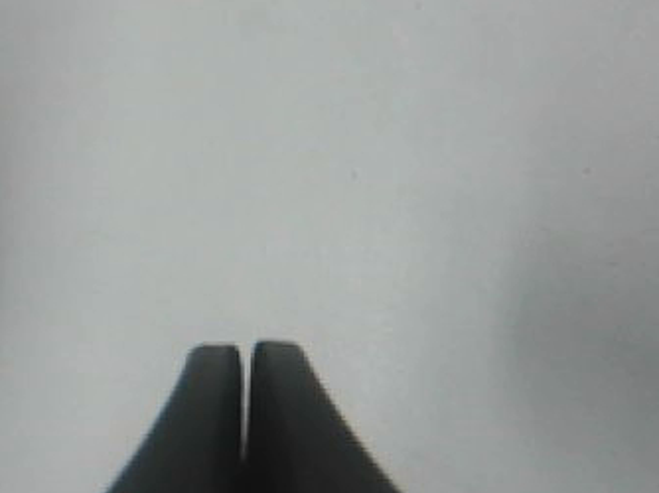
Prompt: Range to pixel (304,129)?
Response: Around 22.6cm.

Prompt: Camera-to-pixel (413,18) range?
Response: Around 21.9cm.

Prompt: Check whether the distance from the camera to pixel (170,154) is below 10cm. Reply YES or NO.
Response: NO.

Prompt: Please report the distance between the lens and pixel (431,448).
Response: Around 21.8cm.

